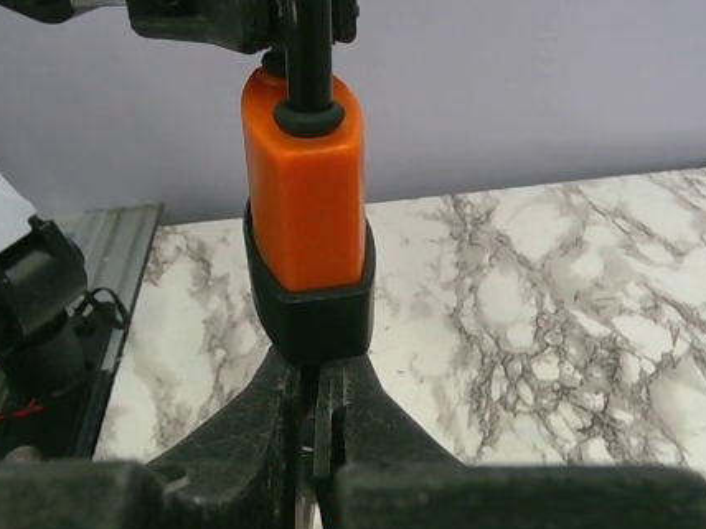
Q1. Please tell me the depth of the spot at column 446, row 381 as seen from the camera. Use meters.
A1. Its depth is about 0.523m.

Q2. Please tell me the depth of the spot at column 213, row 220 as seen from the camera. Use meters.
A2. Its depth is about 0.801m.

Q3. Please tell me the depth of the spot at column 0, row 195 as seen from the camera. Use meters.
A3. Its depth is about 0.450m.

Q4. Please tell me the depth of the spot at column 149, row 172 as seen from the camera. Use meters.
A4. Its depth is about 0.754m.

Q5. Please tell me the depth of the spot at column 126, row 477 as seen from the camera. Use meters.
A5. Its depth is about 0.034m.

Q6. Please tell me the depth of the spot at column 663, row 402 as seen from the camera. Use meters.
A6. Its depth is about 0.488m.

